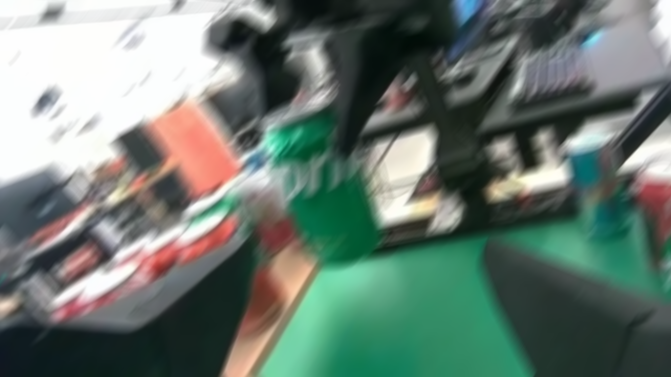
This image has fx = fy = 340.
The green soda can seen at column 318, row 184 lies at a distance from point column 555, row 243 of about four hundred two millimetres.
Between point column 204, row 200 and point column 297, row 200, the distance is two hundred forty-two millimetres.
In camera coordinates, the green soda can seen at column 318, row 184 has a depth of two hundred thirty-five millimetres.
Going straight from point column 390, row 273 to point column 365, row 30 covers four hundred sixty-six millimetres.
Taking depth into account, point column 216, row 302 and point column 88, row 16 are three thousand four hundred twenty-three millimetres apart.
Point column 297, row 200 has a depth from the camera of two hundred forty-three millimetres.
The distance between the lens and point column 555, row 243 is four hundred seventy millimetres.
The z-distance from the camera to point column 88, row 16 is two thousand five hundred seventy-nine millimetres.
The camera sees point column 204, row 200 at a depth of four hundred thirty-eight millimetres.
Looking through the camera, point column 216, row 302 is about eighty millimetres away.
